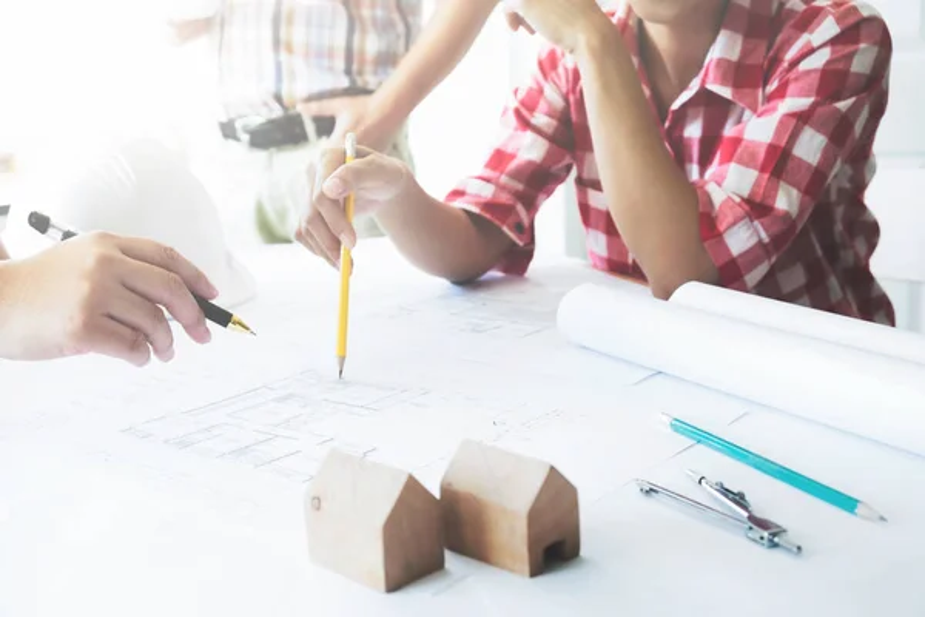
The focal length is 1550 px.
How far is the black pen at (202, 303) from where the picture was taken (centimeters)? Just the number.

94.5

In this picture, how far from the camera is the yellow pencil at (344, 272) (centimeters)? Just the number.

110.0

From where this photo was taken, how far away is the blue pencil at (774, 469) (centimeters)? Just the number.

83.3

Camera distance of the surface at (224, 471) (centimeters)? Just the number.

86.4

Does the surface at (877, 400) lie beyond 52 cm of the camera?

Yes.

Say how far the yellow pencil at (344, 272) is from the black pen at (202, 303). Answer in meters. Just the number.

0.173

